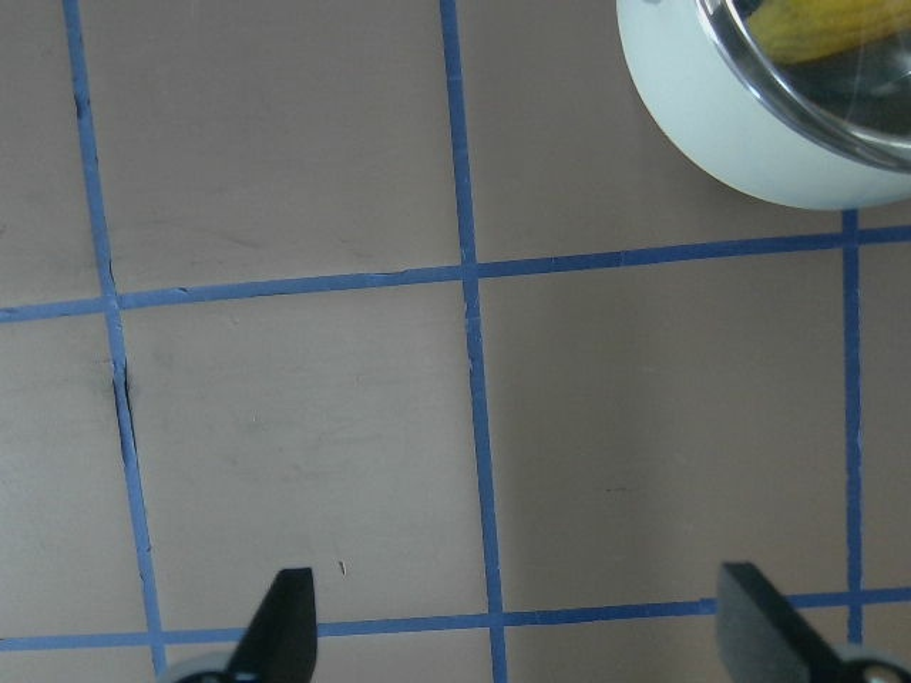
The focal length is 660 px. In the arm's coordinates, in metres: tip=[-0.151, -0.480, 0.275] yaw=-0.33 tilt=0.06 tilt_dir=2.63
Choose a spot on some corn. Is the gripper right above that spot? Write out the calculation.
Corn: at (794, 32)
Spot straight below the gripper: (501, 391)
Gap right in the picture ≈ 0.148 m
Gap up in the picture ≈ 0.195 m
Picture right, in the arm's axes = (cos(yaw), sin(yaw)) = (cos(-0.33), sin(-0.33)) = (0.946, -0.324)
Picture up, in the arm's axes = (-sin(yaw), cos(yaw)) = (0.324, 0.946)
Move = gap right × picture right + gap up × picture up = 0.148 × (0.946, -0.324) + 0.195 × (0.324, 0.946) = (0.203, 0.137) m
Goal = tip + move = (-0.151, -0.480) + (0.203, 0.137) = (0.052, -0.343) m
Length of the move = √(0.203² + 0.137²) = 0.245 m
Lined up (within 0.02 m)? 0.245 ≥ 0.02, so no
